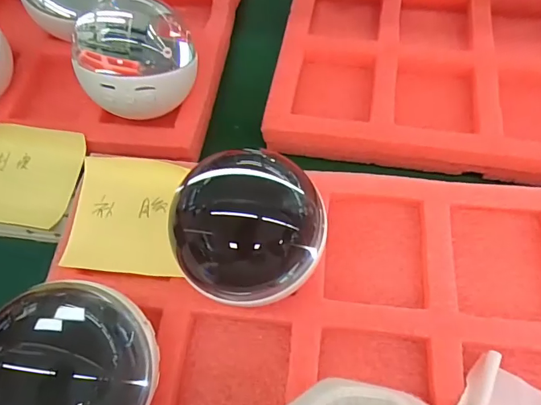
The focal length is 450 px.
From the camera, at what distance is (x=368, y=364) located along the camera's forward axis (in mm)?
230

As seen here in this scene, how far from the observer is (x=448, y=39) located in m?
0.351

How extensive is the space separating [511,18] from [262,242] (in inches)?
11.92

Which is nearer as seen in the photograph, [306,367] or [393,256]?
[306,367]

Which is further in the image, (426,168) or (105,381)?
(426,168)

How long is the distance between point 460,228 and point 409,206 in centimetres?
3.1

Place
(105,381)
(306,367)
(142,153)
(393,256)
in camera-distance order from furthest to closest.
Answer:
1. (142,153)
2. (393,256)
3. (306,367)
4. (105,381)

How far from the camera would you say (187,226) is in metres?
0.205

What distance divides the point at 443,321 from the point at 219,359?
117 millimetres

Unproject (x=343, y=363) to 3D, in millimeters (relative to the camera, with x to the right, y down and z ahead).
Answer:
(37, 83, 231)

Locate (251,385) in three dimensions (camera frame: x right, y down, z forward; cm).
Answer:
(-1.0, 9.3, 22.8)

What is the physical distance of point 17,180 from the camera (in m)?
0.303

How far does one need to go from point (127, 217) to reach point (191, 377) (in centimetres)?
9.8

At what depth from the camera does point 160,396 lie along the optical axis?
0.212m

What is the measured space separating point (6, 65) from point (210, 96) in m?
0.148

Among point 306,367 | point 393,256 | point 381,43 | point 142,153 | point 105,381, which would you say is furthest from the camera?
point 381,43

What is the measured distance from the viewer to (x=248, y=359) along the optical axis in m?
0.234

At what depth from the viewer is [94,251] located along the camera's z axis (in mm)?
254

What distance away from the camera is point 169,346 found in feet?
0.740

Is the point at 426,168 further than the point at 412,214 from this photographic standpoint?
Yes

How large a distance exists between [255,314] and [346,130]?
0.441 feet

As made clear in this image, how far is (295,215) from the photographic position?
0.210m

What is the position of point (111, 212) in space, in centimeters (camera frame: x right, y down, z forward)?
(-9.3, 0.6, 26.5)
